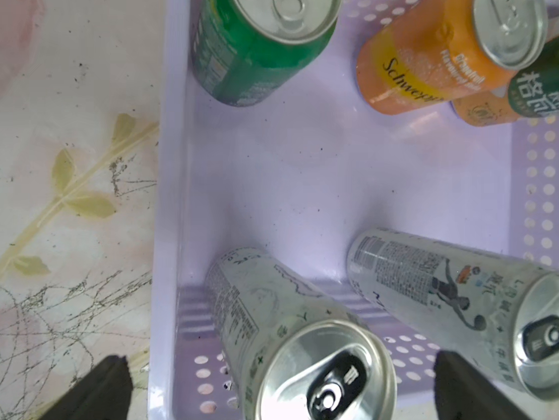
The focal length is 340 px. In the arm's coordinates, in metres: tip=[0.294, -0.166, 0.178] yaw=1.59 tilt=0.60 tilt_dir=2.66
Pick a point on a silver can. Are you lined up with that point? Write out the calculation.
Silver can: at (327, 401)
Spot straight below the gripper: (253, 330)
Error right in the image ≈ 0.023 m
Error up in the image ≈ -0.020 m
Image right, in the arm's axes = (cos(yaw), sin(yaw)) = (cos(1.59), sin(1.59)) = (-0.019, 1.000)
Image up, in the arm's axes = (-sin(yaw), cos(yaw)) = (-1.000, -0.019)
Move = error right × image right + error up × image up = 0.023 × (-0.019, 1.000) + (-0.020) × (-1.000, -0.019) = (0.020, 0.023) m
Goal = tip + move = (0.294, -0.166) + (0.020, 0.023) = (0.314, -0.143) m
Distance to move = √(0.020² + 0.023²) = 0.030 m
Lined up (within 0.02 m)? 0.030 ≥ 0.02, so no
